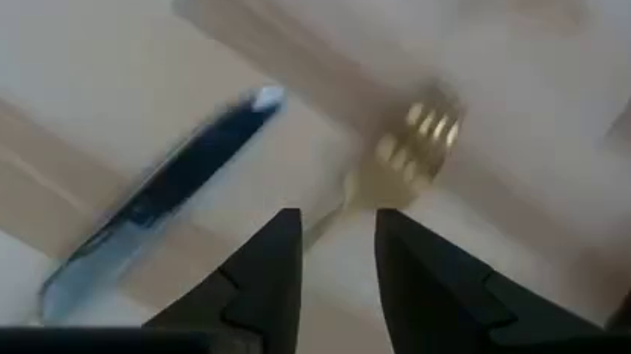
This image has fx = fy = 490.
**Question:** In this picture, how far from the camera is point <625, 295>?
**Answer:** About 21.6 cm.

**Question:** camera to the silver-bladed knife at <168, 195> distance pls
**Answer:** About 16.4 cm.

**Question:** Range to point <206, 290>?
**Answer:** About 6.9 cm.

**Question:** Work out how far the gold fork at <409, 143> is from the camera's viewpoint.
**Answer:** About 17.7 cm.

